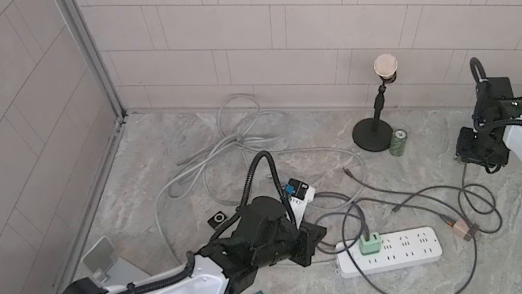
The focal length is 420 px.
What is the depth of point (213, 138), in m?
1.147
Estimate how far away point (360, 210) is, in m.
1.006
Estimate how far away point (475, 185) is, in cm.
104.0
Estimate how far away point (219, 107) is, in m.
1.174
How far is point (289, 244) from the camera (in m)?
0.732
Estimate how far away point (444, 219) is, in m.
0.984
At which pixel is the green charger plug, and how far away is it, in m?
(370, 246), 0.880 m
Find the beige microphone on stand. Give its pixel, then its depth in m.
(372, 135), 1.138 m
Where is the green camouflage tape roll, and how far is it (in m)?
(399, 138), 1.067 m
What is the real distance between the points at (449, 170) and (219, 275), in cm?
70.1
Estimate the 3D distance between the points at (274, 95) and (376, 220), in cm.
46.6
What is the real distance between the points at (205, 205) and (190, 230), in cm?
6.9
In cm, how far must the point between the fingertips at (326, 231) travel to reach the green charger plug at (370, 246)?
11.2
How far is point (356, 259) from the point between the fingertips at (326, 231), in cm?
11.5
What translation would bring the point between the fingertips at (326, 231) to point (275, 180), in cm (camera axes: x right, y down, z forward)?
-9.3, -10.9, -10.0
